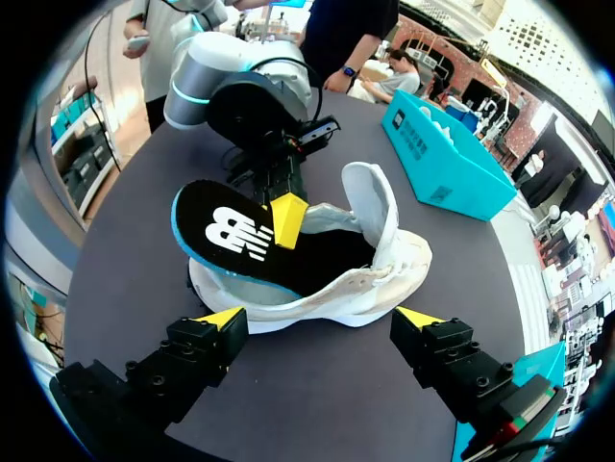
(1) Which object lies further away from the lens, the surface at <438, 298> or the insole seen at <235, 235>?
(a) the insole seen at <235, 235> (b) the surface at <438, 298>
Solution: (b) the surface at <438, 298>
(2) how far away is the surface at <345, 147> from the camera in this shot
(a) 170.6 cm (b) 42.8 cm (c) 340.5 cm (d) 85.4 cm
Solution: (b) 42.8 cm
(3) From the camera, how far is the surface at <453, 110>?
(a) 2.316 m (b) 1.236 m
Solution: (a) 2.316 m
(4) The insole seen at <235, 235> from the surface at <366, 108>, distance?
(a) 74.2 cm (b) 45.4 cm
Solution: (a) 74.2 cm
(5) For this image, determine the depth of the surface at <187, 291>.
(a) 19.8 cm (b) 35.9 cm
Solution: (a) 19.8 cm
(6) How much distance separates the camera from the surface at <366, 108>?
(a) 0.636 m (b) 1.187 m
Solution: (a) 0.636 m
